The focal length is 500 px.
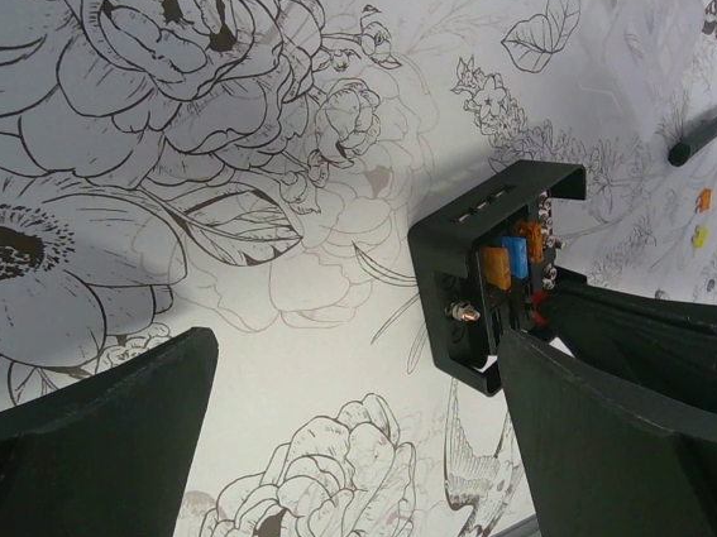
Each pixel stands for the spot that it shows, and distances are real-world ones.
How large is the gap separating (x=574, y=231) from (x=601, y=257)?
1.92 inches

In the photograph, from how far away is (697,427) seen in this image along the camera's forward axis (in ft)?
0.234

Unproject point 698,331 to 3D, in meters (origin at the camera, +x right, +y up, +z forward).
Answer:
(0.133, -0.025, 0.191)

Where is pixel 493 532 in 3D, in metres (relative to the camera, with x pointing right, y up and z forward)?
(0.096, -0.188, 0.346)

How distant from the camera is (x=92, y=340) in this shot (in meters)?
0.146

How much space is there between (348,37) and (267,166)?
0.054 metres

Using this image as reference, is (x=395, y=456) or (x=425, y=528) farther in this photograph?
(x=425, y=528)

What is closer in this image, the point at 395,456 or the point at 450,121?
the point at 450,121

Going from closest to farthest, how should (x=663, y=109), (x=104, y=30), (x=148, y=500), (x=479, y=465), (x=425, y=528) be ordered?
(x=148, y=500)
(x=104, y=30)
(x=425, y=528)
(x=479, y=465)
(x=663, y=109)

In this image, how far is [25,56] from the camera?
120 mm

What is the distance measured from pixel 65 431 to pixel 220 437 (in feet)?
0.369

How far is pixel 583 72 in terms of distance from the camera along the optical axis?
26.9 cm

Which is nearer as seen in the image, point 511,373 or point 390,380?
point 511,373

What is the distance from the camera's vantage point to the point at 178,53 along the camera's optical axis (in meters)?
0.142

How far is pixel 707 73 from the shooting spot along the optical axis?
372 mm

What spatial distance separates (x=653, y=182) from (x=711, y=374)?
0.751 ft

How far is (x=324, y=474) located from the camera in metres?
0.222

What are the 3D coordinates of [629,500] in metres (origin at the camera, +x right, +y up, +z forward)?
(0.043, -0.037, 0.077)

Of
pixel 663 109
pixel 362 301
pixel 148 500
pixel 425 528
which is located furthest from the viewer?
pixel 663 109

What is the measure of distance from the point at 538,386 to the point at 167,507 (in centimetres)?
9.3

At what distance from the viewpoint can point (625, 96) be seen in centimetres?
30.4

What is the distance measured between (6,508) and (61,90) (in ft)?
0.340

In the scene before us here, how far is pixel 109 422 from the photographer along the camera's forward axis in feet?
0.295
